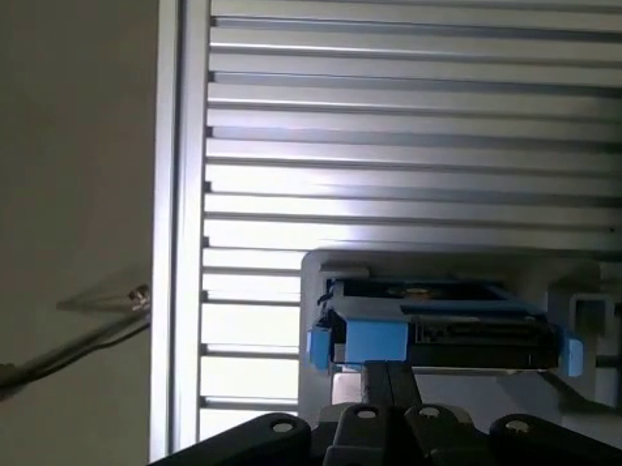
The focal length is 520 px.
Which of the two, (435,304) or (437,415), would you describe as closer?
(437,415)

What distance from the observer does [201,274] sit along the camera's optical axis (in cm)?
38.5

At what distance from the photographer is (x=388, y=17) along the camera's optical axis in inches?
14.48

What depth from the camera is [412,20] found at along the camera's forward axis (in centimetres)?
36.6

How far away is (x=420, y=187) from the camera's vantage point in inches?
14.58

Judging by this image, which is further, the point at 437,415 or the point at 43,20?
the point at 43,20

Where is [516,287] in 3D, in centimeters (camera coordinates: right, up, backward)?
(14.9, -4.0, -36.4)

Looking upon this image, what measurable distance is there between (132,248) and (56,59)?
45.9 cm

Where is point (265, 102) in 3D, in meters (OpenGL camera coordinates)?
(-0.032, 0.095, -0.378)

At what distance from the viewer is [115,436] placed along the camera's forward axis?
122.2 centimetres

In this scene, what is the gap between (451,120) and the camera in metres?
0.367

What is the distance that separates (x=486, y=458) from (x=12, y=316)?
1.351 meters

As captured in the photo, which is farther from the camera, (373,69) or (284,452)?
(373,69)

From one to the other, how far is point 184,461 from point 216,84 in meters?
0.319

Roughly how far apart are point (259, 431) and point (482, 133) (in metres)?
0.310

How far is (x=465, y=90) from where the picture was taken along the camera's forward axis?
1.198 feet

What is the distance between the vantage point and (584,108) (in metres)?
0.359

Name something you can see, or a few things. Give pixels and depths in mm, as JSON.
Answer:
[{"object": "blue carrier", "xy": [320, 345], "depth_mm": 218}, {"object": "disk", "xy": [450, 342], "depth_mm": 221}]
